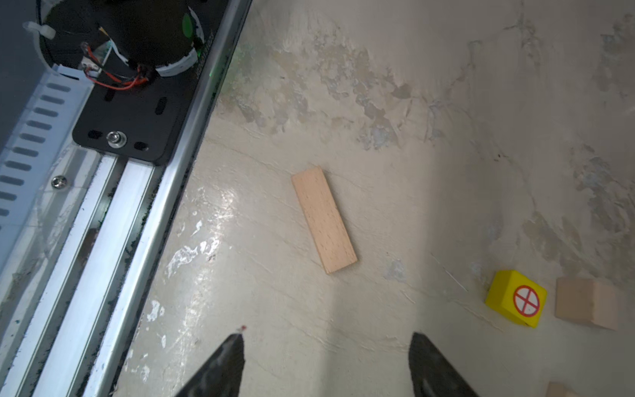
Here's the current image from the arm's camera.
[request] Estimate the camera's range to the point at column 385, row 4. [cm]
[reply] About 26.8cm from the camera.
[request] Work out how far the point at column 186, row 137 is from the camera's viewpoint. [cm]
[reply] Its depth is about 21.9cm.
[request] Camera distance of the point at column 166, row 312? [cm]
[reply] About 18.5cm.
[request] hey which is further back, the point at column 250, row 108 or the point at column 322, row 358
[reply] The point at column 250, row 108 is further.
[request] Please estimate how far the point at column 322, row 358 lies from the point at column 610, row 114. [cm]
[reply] About 35.5cm.
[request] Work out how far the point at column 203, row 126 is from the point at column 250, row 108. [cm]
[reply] roughly 4.3cm
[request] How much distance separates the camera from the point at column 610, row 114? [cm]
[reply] Its depth is about 25.2cm.
